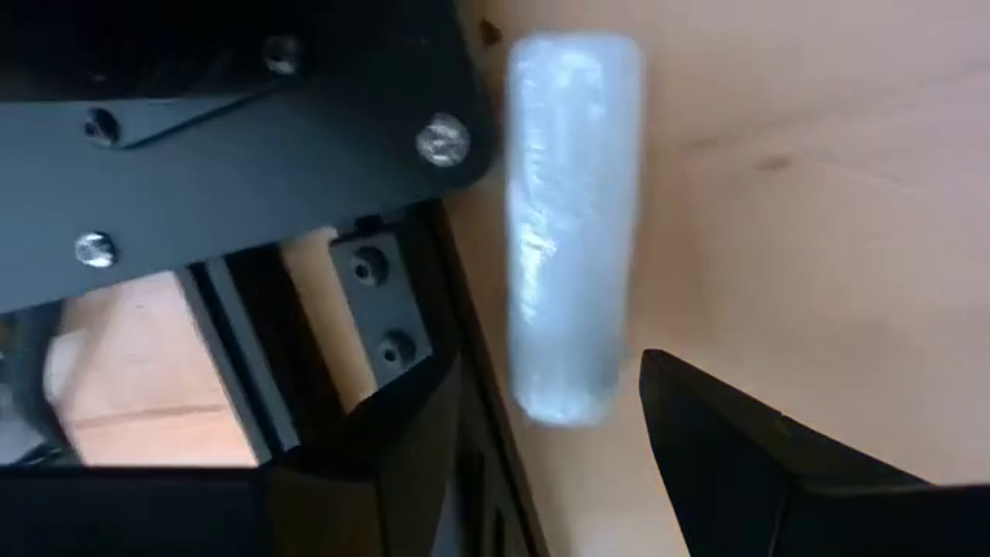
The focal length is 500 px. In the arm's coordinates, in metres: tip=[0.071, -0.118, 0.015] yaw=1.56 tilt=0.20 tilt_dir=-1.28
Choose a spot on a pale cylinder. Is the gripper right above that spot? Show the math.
Pale cylinder: pixel (571, 232)
Spot straight below the gripper: (550, 348)
Error right in the image ≈ 0.004 m
Error up in the image ≈ 0.027 m
Image right, in the arm's axes = (cos(yaw), sin(yaw)) = (cos(1.56), sin(1.56)) = (0.011, 1.000)
Image up, in the arm's axes = (-sin(yaw), cos(yaw)) = (-1.000, 0.011)
Move = error right × image right + error up × image up = 0.004 × (0.011, 1.000) + 0.027 × (-1.000, 0.011) = (-0.027, 0.004) m
Target = tip + move = (0.071, -0.118) + (-0.027, 0.004) = (0.044, -0.114) m
Length of the move = √((-0.027)² + 0.004²) = 0.027 m
Lined up (within 0.02 m)? 0.027 ≥ 0.02, so no
